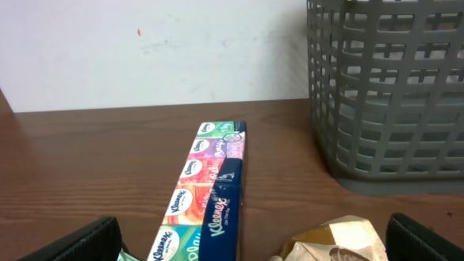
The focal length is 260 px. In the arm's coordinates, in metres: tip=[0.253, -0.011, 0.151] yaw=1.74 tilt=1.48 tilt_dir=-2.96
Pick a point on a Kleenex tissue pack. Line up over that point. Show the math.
Kleenex tissue pack: at (205, 205)
Going straight down, the gripper lands: below the image
Gap right in the image: about -0.043 m
Gap up in the image: about 0.125 m
Image right, in the arm's axes = (cos(yaw), sin(yaw)) = (cos(1.74), sin(1.74)) = (-0.168, 0.986)
Image up, in the arm's axes = (-sin(yaw), cos(yaw)) = (-0.986, -0.168)
Move = gap right * image right + gap up * image up = -0.043 * (-0.168, 0.986) + 0.125 * (-0.986, -0.168) = (-0.116, -0.063) m
Goal = tip + move = (0.253, -0.011) + (-0.116, -0.063) = (0.137, -0.074) m
Distance to move = sqrt((-0.116)^2 + (-0.063)^2) = 0.132 m
Lined up before moving (within 0.02 m)? 0.132 >= 0.02, so no
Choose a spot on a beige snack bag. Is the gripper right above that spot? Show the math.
Beige snack bag: at (331, 251)
Going straight down, the gripper lands: below the image
Gap right in the image: about 0.067 m
Gap up in the image: about 0.066 m
Image right, in the arm's axes = (cos(yaw), sin(yaw)) = (cos(1.74), sin(1.74)) = (-0.168, 0.986)
Image up, in the arm's axes = (-sin(yaw), cos(yaw)) = (-0.986, -0.168)
Move = gap right * image right + gap up * image up = 0.067 * (-0.168, 0.986) + 0.066 * (-0.986, -0.168) = (-0.076, 0.055) m
Goal = tip + move = (0.253, -0.011) + (-0.076, 0.055) = (0.177, 0.044) m
Distance to move = sqrt((-0.076)^2 + 0.055^2) = 0.094 m
Lined up (within 0.02 m)? 0.094 >= 0.02, so no
